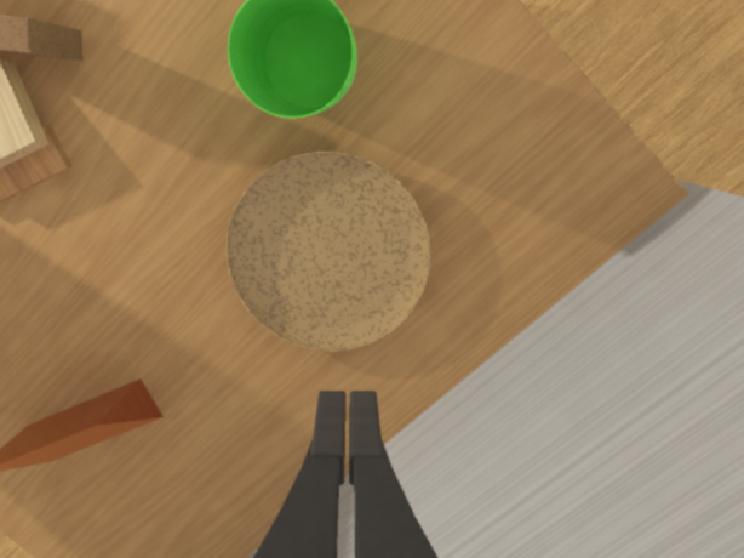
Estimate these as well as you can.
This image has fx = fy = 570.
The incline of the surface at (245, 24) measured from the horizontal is 89°.
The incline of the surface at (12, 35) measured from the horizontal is 0°.
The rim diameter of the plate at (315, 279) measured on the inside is 18 cm.
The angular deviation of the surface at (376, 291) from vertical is 90°.
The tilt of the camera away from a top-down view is 17°.
